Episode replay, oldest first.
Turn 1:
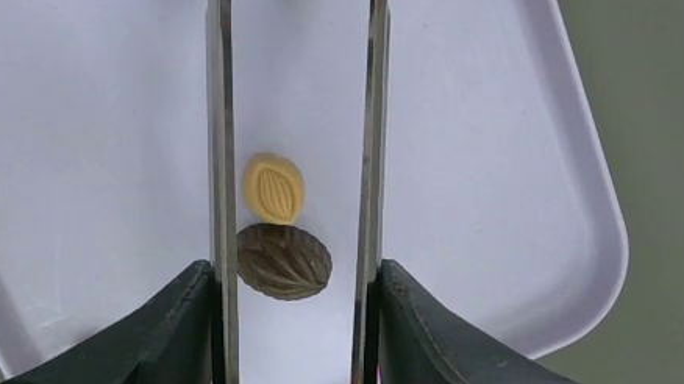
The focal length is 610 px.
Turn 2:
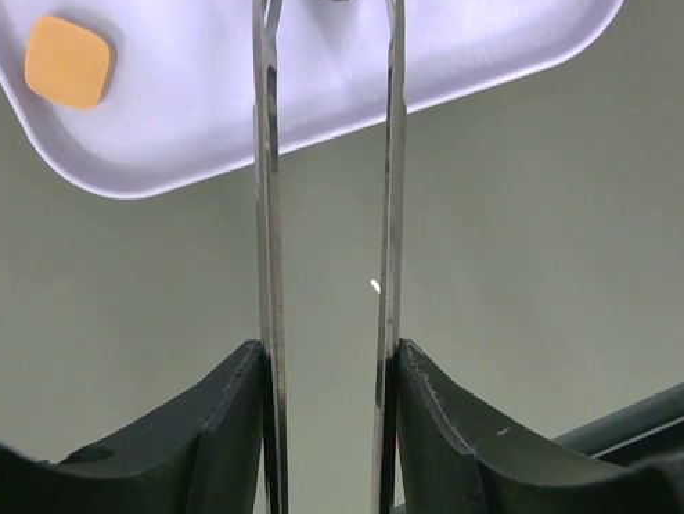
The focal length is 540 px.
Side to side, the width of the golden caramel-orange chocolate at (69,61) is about 2.8 cm.
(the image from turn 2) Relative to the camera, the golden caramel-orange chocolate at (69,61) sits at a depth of 18.6 cm.
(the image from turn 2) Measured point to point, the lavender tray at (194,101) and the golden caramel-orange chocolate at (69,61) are 4.4 cm apart.
